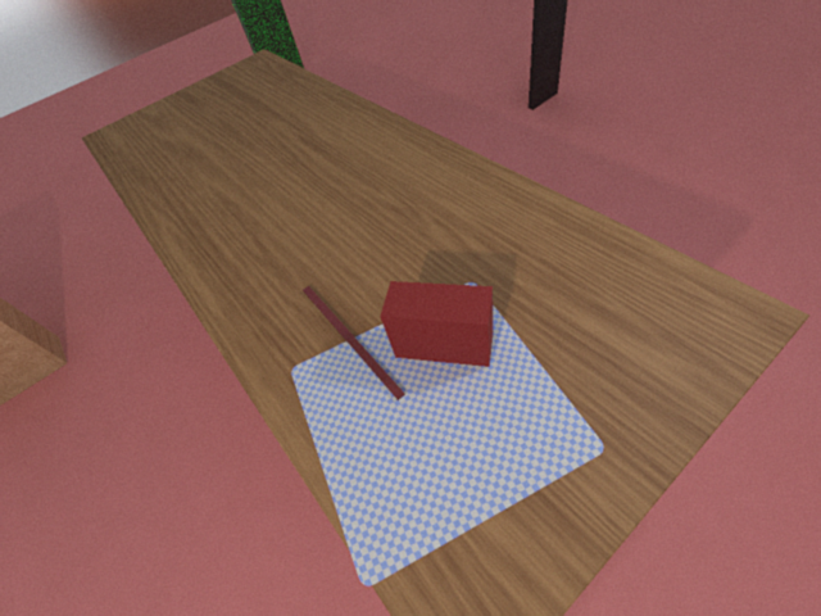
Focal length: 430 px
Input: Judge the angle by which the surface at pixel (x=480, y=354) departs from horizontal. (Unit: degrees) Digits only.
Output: 90
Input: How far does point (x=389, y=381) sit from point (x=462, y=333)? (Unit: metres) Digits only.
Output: 0.14
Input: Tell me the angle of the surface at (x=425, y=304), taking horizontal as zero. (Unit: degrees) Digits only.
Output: 0
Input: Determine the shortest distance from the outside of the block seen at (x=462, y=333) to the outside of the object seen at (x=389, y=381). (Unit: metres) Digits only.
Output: 0.03
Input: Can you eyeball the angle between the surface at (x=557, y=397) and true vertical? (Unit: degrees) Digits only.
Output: 89
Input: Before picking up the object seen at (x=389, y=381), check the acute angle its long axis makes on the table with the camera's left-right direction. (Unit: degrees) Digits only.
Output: 52
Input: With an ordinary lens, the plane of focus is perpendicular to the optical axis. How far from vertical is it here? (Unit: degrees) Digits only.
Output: 52
